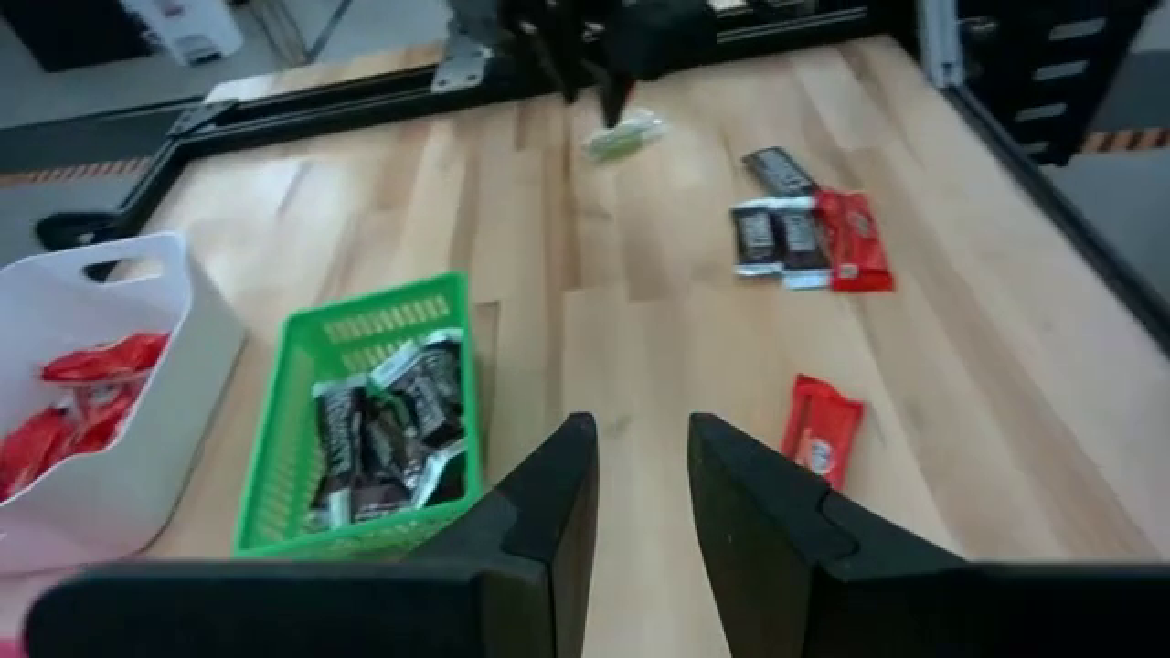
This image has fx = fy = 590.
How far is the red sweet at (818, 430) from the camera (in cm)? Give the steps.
True size ≈ 3.1 cm
Edge pixels: (789, 422), (852, 441)
Apparent size = √((852 - 789)² + (441 - 422)²) = 66 px
Distance from the camera = focal length · true size / apparent size = 590 · 3.1 / 66 = 27.7 cm
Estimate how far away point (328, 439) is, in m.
0.326
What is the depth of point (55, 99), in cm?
326.3
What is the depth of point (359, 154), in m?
0.577
